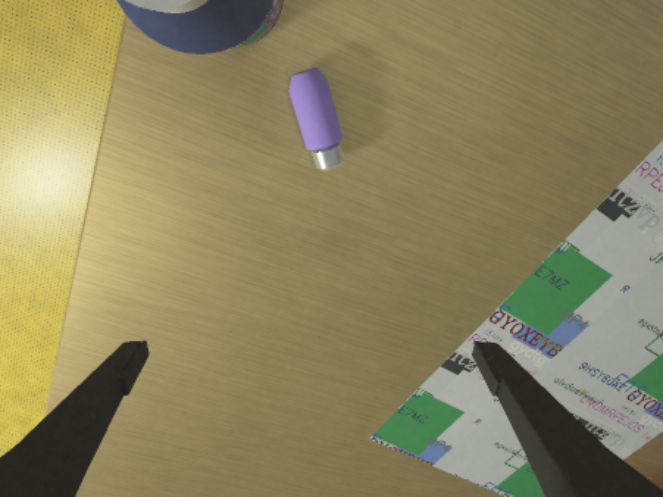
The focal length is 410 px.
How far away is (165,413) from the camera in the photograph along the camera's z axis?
1.035ft

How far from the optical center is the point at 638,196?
257mm

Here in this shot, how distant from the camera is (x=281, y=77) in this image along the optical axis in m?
0.21

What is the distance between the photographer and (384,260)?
0.871ft

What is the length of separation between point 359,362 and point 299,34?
8.75 inches

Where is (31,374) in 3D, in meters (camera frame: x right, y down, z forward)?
(-0.930, 0.387, 1.233)

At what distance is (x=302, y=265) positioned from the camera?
0.26m

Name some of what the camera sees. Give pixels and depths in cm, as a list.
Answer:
- plug (318, 118): 19.9 cm

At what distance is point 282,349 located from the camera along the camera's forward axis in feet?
0.96

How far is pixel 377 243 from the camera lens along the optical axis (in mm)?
259

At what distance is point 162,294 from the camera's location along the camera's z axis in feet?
0.87

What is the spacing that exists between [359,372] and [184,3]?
0.27m

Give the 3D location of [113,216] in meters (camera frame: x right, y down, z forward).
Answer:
(-0.131, -0.019, 0.236)
